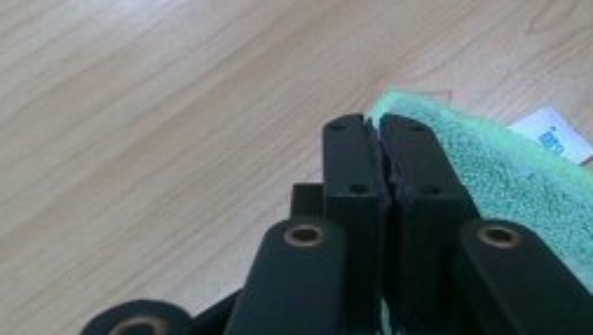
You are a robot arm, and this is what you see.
Does the spot at (343, 10) sit beyond the 8 centimeters mark from the camera? Yes or no?
yes

Compare the spot at (359, 5) with the spot at (97, 212): which one is closer to the camera?
the spot at (97, 212)

Where along the depth axis is the spot at (80, 141), counting from the camera?
16.3 centimeters

